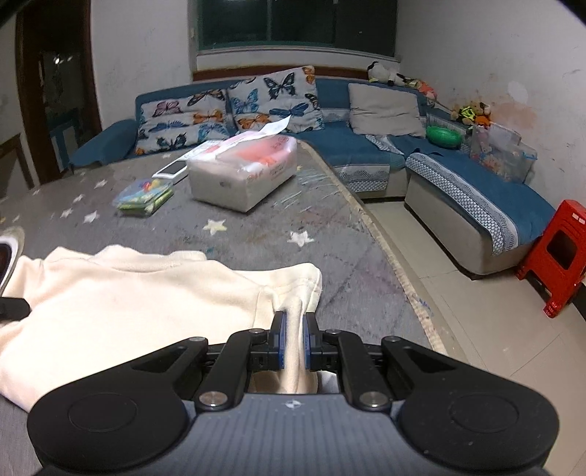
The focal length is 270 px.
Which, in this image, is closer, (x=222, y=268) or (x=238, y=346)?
(x=238, y=346)

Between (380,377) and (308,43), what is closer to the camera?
(380,377)

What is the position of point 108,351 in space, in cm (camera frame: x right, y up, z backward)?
(-12.0, -6.3, -13.8)

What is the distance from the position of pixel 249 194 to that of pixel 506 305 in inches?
52.43

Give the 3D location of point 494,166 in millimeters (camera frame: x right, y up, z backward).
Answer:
(1251, 543, -1288)

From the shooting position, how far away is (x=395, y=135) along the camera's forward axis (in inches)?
68.56

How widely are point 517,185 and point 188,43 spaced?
243.3 centimetres

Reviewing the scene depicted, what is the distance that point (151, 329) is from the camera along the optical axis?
155 millimetres

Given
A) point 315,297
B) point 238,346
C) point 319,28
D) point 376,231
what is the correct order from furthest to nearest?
point 319,28 → point 376,231 → point 315,297 → point 238,346

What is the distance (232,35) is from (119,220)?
266.9 centimetres

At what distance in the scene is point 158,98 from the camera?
152.1 centimetres

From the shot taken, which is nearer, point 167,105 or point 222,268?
point 222,268

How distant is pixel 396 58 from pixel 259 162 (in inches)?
122.19

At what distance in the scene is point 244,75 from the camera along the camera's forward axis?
6.042 feet

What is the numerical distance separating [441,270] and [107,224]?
4.356ft

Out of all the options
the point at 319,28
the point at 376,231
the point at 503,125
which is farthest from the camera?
the point at 319,28

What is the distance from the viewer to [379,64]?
5.879ft

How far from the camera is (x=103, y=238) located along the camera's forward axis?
258 mm

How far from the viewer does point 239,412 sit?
0.171 ft

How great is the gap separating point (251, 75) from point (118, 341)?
229.4 centimetres

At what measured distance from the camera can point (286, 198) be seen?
0.321 meters

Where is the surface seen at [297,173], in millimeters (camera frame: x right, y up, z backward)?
(7, 114, -376)

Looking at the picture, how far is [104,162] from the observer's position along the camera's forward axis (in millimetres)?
1098
